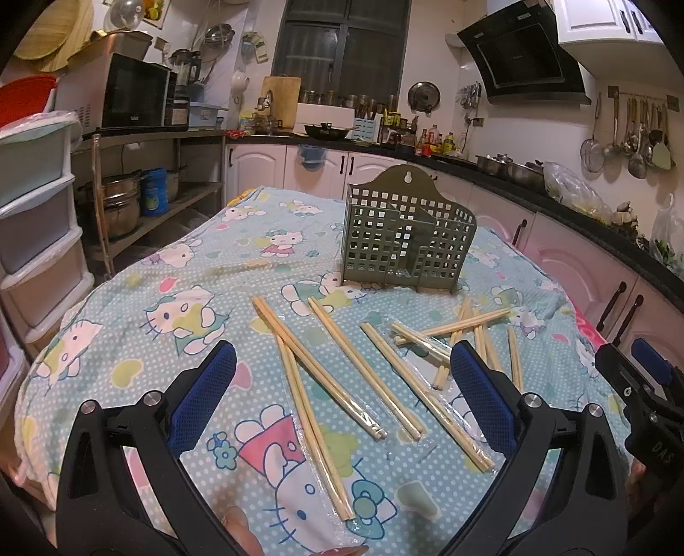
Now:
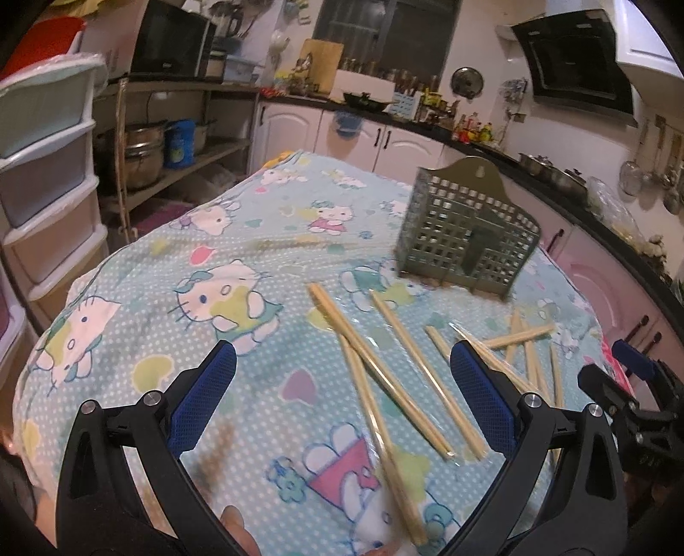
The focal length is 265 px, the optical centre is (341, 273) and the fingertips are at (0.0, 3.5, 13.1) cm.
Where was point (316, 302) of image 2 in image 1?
[258, 312]
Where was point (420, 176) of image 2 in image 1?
[348, 192]
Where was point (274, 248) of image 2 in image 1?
[228, 273]
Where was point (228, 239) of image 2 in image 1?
[191, 270]
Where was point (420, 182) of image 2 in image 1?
[348, 198]
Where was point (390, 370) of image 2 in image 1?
[320, 361]
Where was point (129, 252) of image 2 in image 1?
[110, 285]
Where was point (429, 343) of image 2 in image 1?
[363, 337]
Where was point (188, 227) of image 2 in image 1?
[157, 262]
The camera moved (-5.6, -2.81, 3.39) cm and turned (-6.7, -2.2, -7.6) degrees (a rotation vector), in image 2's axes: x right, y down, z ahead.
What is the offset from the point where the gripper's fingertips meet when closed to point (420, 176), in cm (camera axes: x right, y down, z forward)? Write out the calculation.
Same point in image 1: (348, 192)
Lens distortion: too large to triangulate
Depth: about 29.3 cm
Right of the camera: about 9.5 cm
Down from the camera: about -11.6 cm
From the fingertips = (right, down, depth) - fingertips = (9.5, -11.6, 29.3) - (0.0, 3.5, 13.1) = (9.5, -15.1, 16.2) cm
Between the fingers? no
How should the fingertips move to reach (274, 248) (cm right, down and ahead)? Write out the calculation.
Same point in image 1: (228, 273)
Lens distortion: too large to triangulate
Depth: about 29.0 cm
Right of the camera: about -7.6 cm
Down from the camera: about -2.8 cm
From the fingertips = (right, down, depth) - fingertips = (-7.6, -2.8, 29.0) - (0.0, 3.5, 13.1) = (-7.6, -6.3, 15.9) cm
Between the fingers? no
